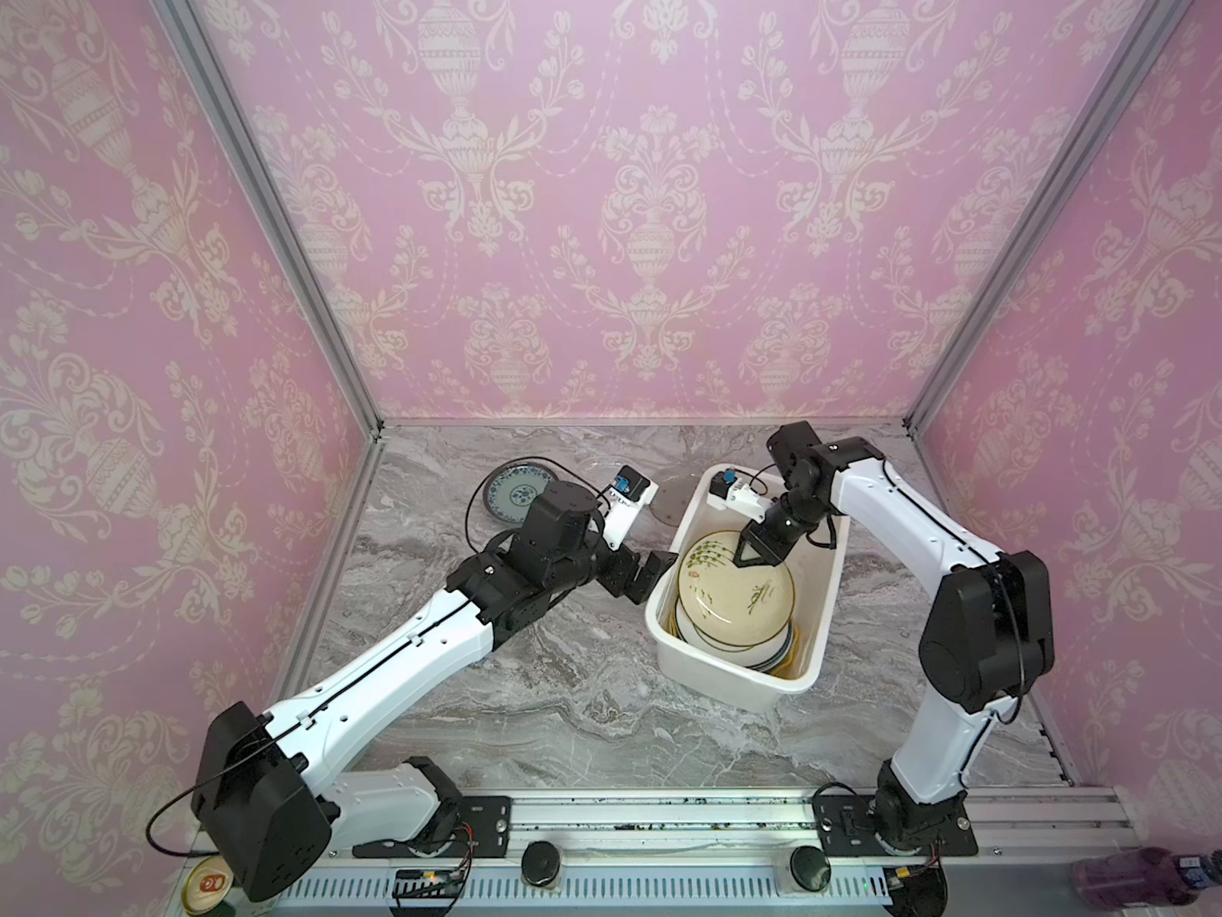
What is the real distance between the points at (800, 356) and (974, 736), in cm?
76.9
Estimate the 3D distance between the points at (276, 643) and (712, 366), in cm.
94.0
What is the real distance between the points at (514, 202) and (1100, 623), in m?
1.08
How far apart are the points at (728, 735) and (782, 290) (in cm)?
75.3
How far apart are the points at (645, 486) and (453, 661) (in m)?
0.28
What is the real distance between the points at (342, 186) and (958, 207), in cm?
97.9
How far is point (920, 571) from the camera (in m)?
0.55
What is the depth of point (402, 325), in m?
1.09
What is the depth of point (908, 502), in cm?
58.1
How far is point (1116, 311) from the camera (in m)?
0.79
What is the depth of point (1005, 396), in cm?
100.6
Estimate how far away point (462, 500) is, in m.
1.11
